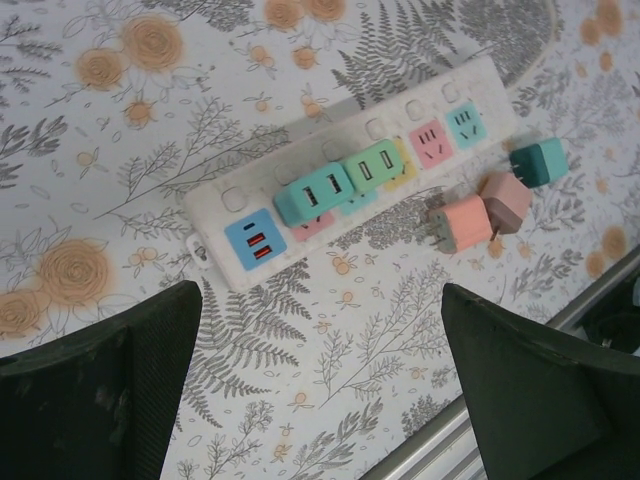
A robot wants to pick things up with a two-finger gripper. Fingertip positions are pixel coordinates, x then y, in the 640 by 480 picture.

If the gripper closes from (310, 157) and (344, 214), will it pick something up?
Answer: Yes

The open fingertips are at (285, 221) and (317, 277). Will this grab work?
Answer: No

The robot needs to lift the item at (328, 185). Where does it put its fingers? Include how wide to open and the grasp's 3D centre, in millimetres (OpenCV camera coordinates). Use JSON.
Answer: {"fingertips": [[316, 152], [346, 215]], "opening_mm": 49, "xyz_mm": [11, -40, 277]}

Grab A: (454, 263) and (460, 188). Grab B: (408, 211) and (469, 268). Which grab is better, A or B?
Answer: A

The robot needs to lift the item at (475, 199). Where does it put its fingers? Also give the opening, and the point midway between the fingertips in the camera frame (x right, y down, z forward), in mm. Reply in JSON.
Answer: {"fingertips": [[450, 182], [450, 267]], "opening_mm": 78, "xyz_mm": [123, -15, 359]}

